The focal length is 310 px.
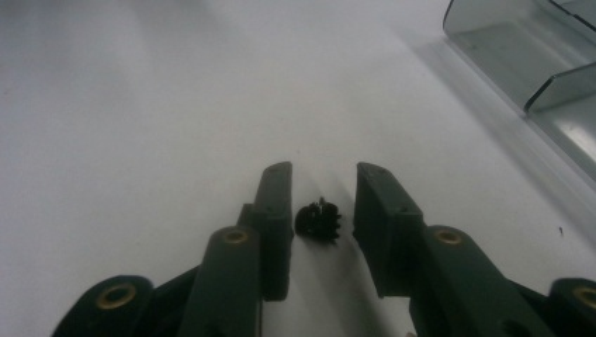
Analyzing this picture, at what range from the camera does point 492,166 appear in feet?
0.411

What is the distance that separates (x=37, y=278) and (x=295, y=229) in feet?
0.285

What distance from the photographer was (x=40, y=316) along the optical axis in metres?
0.095

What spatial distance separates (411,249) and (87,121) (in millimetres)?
141

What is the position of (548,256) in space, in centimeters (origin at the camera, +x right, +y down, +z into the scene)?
(8.8, 3.1, 10.6)

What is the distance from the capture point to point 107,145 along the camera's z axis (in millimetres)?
128

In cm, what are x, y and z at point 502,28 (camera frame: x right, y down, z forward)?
(11.4, -7.8, 16.8)

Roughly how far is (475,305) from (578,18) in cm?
18.1

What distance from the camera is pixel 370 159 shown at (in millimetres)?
127

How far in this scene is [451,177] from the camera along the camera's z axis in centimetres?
12.3

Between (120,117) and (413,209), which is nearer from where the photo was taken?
(413,209)

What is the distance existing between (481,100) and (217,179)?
0.417 feet

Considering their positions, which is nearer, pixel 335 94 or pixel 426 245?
pixel 426 245

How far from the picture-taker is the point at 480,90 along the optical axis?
148mm

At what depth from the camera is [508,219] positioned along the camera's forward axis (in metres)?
0.113

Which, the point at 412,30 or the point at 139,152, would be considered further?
the point at 412,30

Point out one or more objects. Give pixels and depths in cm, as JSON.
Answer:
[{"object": "small black toothed gear", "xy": [318, 219], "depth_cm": 10.6}]

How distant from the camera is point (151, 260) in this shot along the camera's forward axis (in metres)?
0.104
